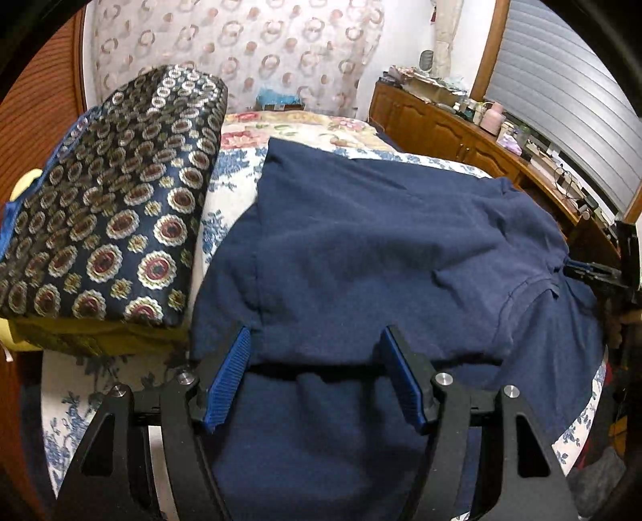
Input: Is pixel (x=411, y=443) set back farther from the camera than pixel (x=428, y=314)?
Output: No
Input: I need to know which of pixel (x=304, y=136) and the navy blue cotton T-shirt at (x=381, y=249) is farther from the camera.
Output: pixel (x=304, y=136)
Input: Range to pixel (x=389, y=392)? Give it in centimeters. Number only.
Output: 11.4
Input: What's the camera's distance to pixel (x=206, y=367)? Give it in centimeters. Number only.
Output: 7.8
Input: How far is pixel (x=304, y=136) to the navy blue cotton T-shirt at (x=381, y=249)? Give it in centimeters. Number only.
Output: 99.9
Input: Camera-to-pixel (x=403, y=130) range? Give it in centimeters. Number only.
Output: 155.9
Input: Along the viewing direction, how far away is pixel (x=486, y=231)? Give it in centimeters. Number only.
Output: 21.0
